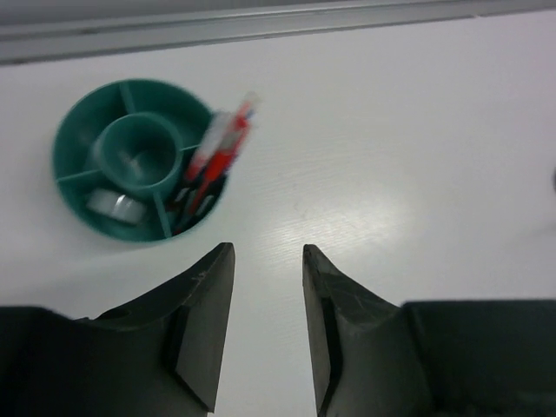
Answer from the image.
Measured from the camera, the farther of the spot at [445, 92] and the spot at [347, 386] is the spot at [445, 92].
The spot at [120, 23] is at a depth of 41.3 centimeters.
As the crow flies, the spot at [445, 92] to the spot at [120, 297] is 50.2 centimeters.
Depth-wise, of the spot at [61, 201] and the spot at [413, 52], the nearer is the spot at [61, 201].
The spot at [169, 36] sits 42.1 centimeters from the camera.
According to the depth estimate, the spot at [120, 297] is 36.4 centimeters from the camera.
